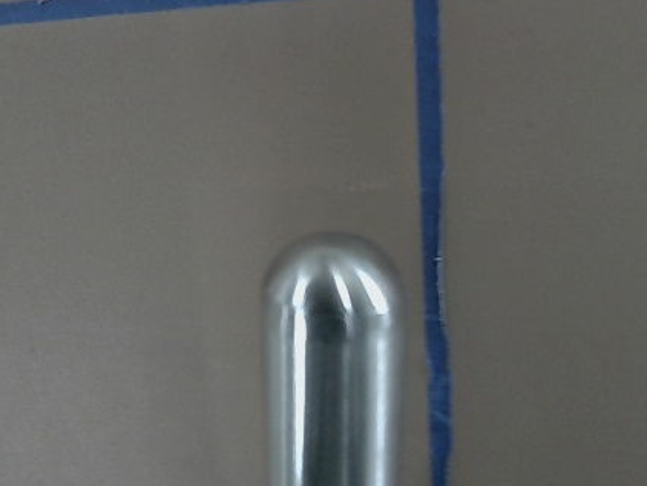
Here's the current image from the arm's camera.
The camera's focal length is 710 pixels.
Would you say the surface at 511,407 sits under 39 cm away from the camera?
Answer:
Yes.
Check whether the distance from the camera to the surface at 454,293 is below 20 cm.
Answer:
No.
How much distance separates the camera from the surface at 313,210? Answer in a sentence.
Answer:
The surface at 313,210 is at a depth of 30.0 cm.
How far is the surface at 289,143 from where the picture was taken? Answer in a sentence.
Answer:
The camera is separated from the surface at 289,143 by 29.6 cm.
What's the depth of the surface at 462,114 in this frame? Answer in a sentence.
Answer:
The surface at 462,114 has a depth from the camera of 28.0 cm.
